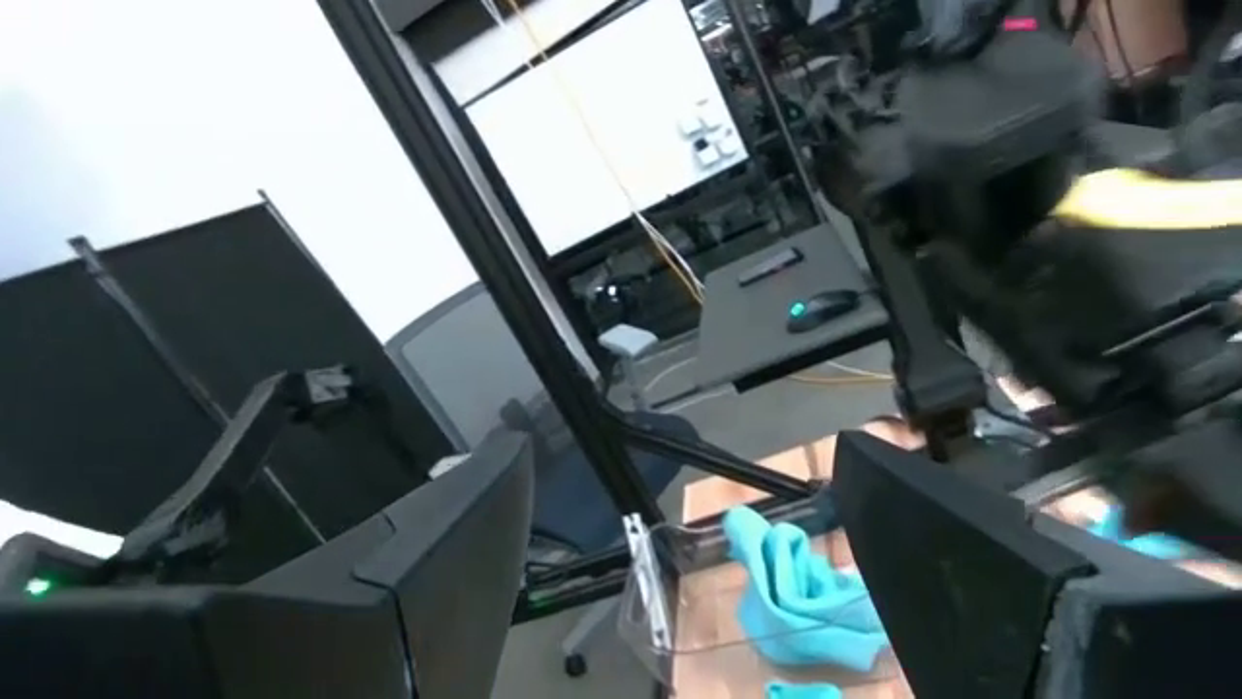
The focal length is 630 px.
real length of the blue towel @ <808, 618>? About 162 millimeters
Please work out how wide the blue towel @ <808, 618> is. About 110 millimeters
